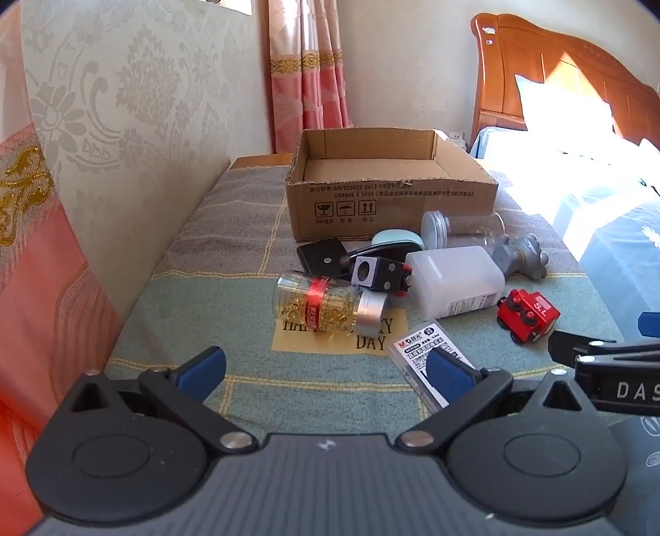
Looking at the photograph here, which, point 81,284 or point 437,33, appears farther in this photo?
point 437,33

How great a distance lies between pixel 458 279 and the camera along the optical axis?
25.1cm

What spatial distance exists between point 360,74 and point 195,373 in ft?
5.076

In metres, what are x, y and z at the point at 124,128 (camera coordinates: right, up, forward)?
(-0.222, 0.163, 0.255)

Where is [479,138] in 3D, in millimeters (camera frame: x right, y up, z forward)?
(730, 655, 1223)

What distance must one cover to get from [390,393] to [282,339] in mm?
103

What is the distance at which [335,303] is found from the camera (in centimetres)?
24.1

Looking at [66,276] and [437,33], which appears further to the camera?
[437,33]

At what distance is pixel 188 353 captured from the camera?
25.3 centimetres

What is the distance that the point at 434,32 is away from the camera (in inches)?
42.17

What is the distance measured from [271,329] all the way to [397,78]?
1.475 metres

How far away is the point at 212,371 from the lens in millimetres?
116

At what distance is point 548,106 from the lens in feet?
3.337

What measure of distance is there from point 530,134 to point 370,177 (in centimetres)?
120.4

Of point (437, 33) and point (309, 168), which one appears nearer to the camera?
point (309, 168)

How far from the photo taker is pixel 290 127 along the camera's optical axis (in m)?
0.934

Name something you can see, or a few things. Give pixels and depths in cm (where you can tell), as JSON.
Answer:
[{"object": "patterned wall", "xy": [124, 103], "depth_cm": 24.5}, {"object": "black flat case", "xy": [322, 254], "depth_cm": 33.6}, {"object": "open cardboard box", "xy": [388, 194], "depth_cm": 32.3}, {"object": "flat stationery pack", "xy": [415, 345], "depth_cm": 24.0}, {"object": "red toy train", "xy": [528, 316], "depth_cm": 22.6}, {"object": "clear lidded jar", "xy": [462, 229]}]

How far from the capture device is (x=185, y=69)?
35.9cm
